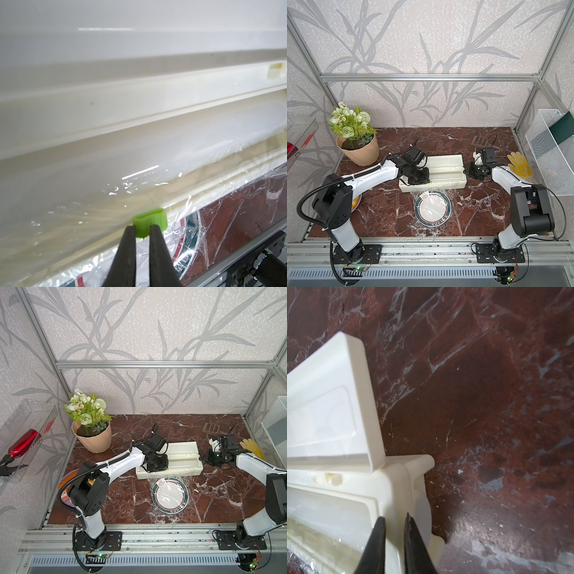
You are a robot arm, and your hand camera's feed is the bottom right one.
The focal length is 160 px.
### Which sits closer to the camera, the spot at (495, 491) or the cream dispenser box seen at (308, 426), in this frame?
The cream dispenser box seen at (308, 426)

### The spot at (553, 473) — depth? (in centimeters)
Approx. 12.8 centimeters

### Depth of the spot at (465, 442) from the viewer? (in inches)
Approx. 5.8 inches

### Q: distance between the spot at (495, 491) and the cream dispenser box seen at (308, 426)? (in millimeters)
Approx. 157 millimeters

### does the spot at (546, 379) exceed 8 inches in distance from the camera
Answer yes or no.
No

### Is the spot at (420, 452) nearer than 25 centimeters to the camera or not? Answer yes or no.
Yes

